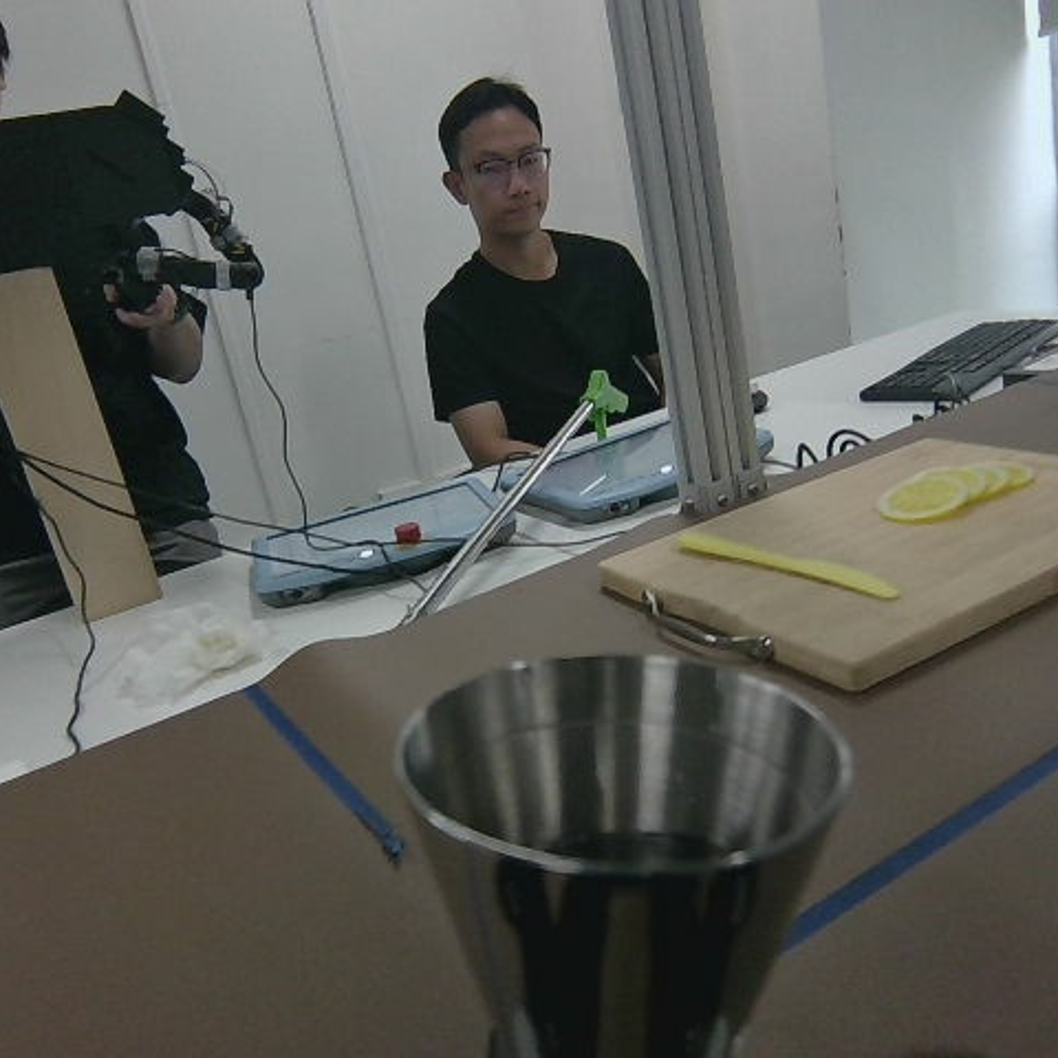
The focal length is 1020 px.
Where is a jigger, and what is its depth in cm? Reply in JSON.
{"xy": [627, 814], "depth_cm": 12.9}
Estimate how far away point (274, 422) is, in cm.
257.2
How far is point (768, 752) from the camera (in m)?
0.121
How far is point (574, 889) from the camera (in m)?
0.094
